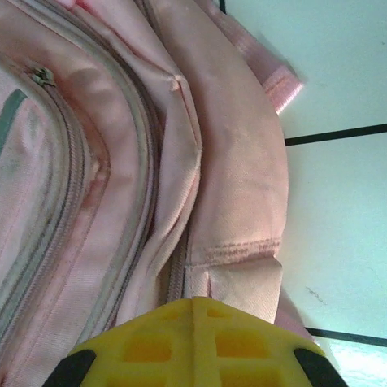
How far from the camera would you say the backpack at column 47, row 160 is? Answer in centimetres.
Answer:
about 13.7 centimetres
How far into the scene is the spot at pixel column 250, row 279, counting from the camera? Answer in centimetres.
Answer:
about 13.7 centimetres
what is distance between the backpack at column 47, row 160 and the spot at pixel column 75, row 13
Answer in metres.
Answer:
about 0.089 metres
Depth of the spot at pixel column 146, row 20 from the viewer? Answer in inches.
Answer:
about 6.2 inches
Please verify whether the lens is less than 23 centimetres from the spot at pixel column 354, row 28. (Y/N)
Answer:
Y
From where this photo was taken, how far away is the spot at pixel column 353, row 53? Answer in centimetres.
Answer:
about 15.4 centimetres
